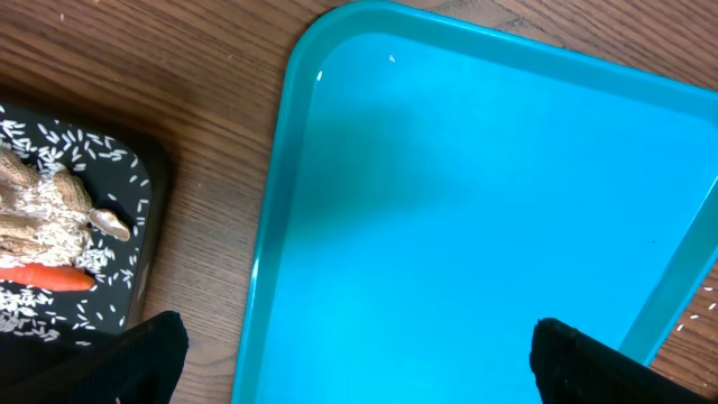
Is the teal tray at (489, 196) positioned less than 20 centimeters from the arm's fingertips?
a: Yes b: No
a
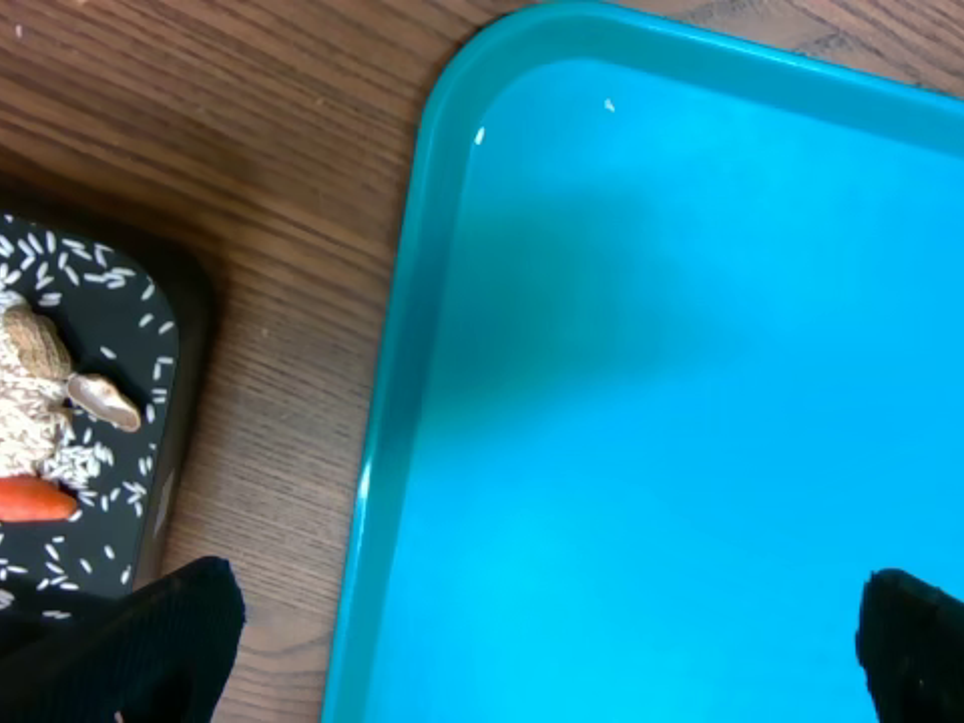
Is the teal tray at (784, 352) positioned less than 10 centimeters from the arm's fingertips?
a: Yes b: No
b
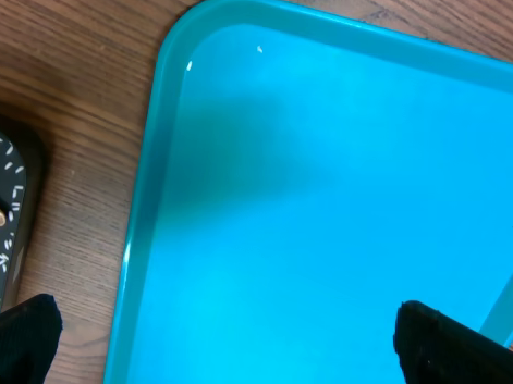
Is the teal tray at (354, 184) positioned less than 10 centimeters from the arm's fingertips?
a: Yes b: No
b
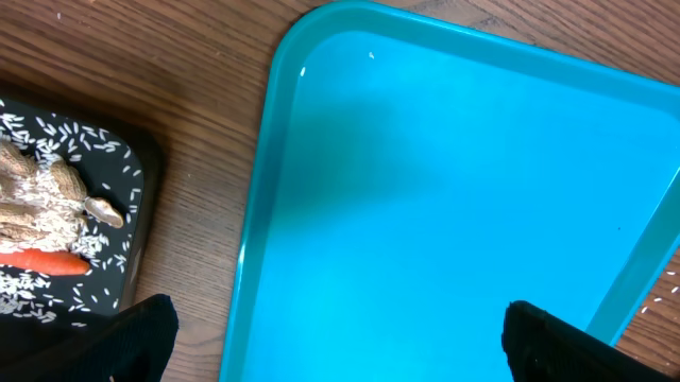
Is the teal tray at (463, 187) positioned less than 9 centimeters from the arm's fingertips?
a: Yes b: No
b
